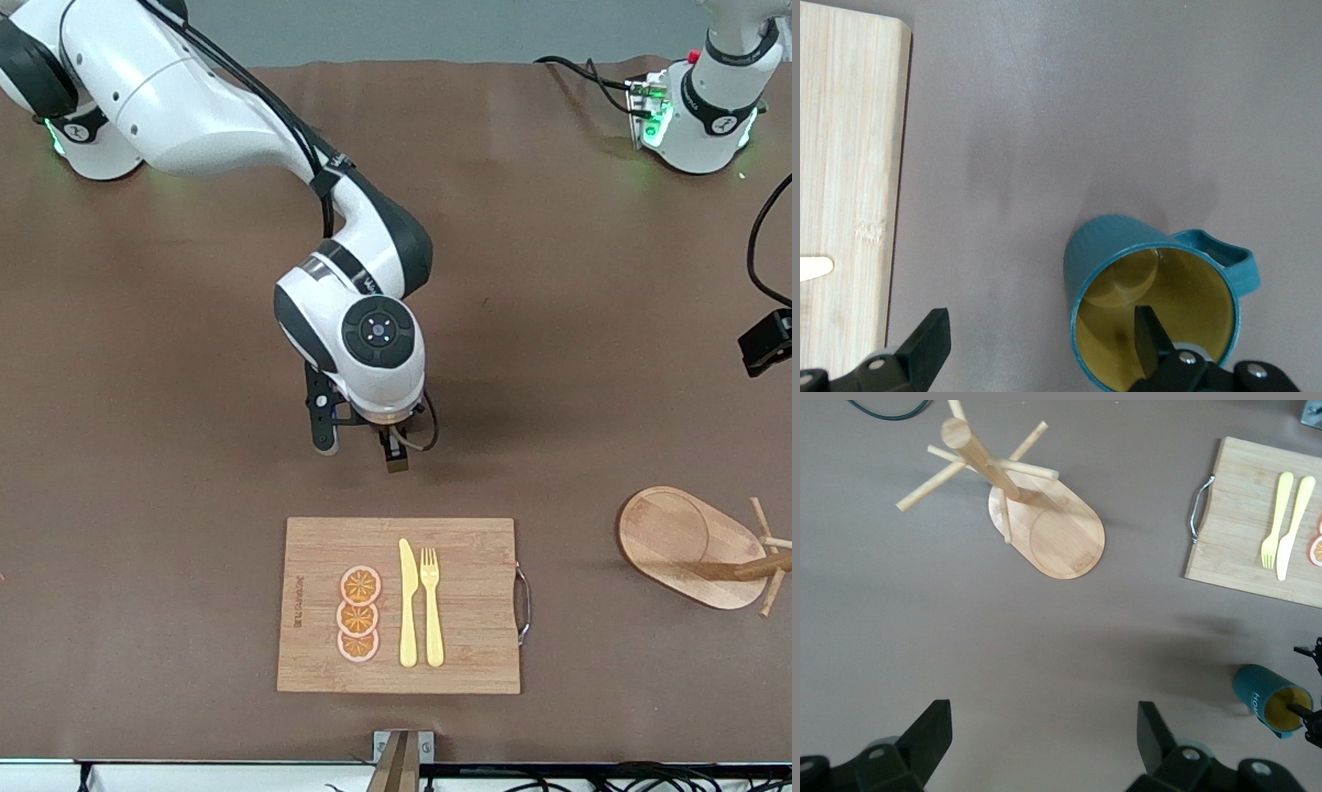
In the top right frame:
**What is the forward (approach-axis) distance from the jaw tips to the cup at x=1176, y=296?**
approx. 5 centimeters

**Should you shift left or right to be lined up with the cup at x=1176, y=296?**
right

